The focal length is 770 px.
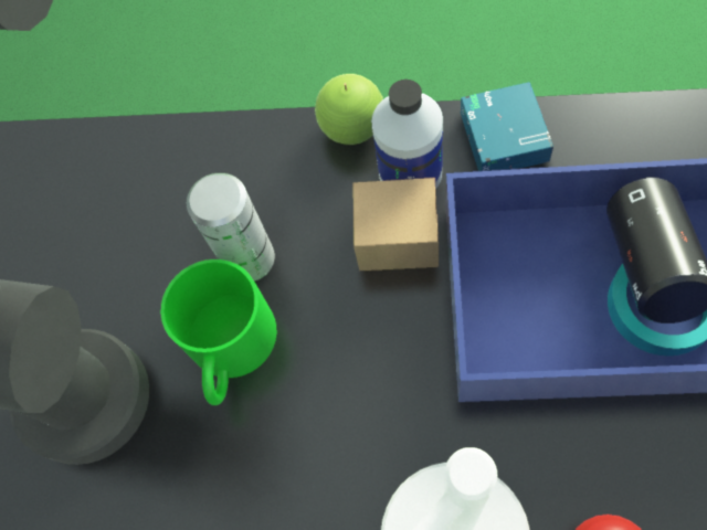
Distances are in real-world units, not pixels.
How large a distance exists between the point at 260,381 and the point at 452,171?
29.4 cm

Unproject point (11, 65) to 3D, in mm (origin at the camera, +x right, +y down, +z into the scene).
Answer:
(-797, -465, 1810)

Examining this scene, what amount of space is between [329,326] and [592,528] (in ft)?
0.979

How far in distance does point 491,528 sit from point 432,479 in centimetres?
6.3

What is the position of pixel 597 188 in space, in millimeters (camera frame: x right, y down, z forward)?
(236, -74, 740)

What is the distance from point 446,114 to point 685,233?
0.296 meters

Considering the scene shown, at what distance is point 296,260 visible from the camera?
2.578 ft

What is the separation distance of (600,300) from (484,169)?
0.579 feet

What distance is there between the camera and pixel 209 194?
67.1 centimetres

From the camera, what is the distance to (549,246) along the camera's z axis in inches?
29.91

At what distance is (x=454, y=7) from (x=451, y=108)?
1.008m

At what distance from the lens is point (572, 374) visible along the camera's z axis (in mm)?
634

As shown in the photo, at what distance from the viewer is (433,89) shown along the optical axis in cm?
166.4

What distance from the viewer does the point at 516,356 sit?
2.359 feet

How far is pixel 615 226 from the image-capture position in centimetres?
69.4

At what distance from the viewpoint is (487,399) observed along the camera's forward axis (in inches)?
27.65

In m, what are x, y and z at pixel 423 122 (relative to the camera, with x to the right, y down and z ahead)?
(0.064, -0.131, 0.701)

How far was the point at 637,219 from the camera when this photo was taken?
0.669 meters
